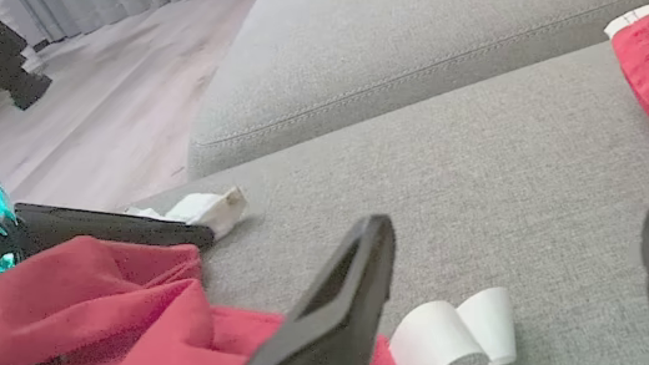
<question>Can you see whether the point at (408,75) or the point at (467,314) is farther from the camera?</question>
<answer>The point at (408,75) is farther.</answer>
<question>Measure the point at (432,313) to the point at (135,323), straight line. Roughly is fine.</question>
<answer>I'd say 11 cm.</answer>
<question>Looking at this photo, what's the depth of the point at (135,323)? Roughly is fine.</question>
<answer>Somewhere near 24 cm.</answer>
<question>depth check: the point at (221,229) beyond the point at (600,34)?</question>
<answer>Nope.</answer>
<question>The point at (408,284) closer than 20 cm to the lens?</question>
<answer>Nope.</answer>
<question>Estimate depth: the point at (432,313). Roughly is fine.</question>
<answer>Estimated at 19 cm.</answer>
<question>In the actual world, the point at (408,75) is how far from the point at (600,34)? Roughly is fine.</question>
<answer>approx 19 cm</answer>
